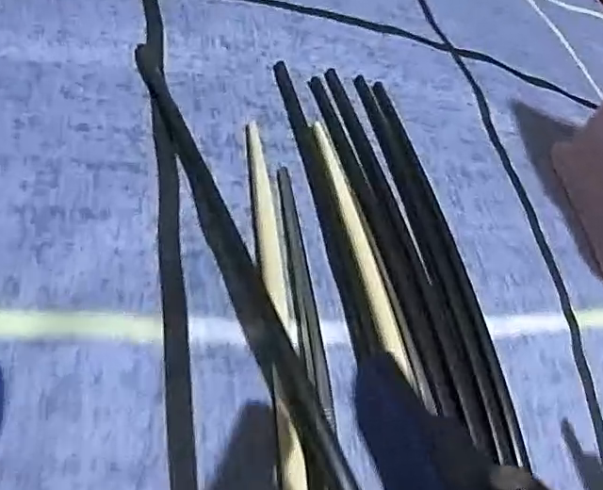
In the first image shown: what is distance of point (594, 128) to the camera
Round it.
11 inches
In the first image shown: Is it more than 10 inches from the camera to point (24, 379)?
no
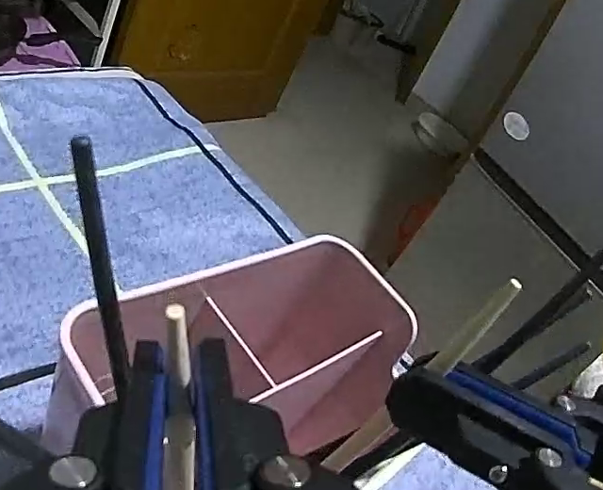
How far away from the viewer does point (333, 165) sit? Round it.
87 inches
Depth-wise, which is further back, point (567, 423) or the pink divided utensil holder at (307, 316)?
the pink divided utensil holder at (307, 316)
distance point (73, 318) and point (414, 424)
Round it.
4 inches
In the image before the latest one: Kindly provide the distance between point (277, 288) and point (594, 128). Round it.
8 inches
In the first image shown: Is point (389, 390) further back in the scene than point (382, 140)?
no
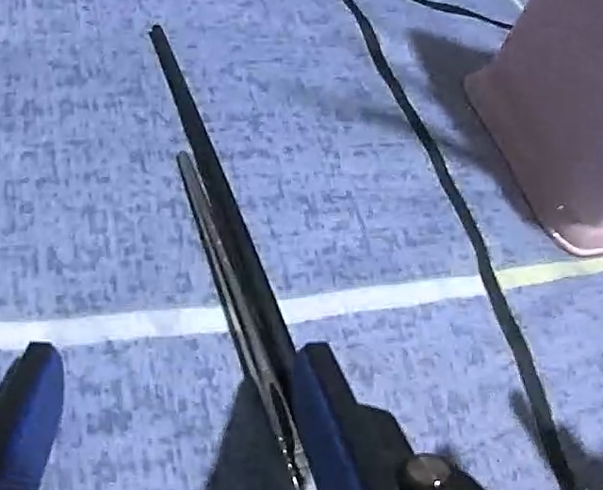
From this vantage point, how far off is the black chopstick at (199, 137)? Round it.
7 inches
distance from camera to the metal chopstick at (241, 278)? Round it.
6 inches
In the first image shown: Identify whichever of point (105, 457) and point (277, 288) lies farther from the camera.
point (277, 288)
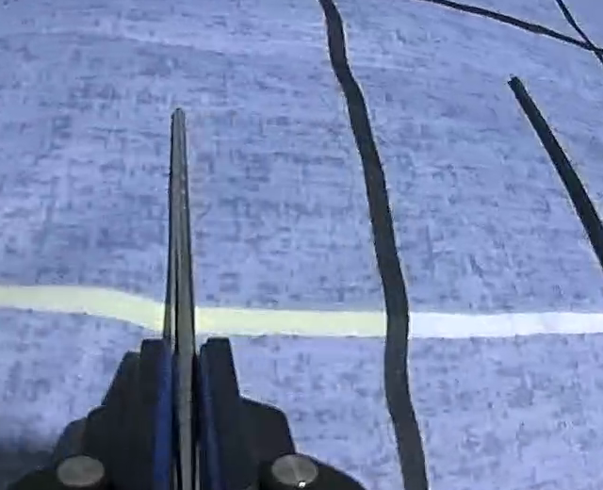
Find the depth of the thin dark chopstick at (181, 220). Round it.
6 inches
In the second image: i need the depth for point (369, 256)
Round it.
74 inches
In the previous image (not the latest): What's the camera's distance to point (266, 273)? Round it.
6 inches
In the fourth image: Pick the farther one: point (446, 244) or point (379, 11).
point (379, 11)
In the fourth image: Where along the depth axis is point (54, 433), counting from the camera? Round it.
4 inches
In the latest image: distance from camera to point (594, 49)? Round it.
11 inches
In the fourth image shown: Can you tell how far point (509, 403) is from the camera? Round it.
6 inches
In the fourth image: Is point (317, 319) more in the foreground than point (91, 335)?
no
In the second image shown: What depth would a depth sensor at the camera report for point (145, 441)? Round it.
3 inches
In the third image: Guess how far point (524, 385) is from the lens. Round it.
7 inches
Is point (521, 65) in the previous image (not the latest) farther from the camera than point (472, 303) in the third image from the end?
no
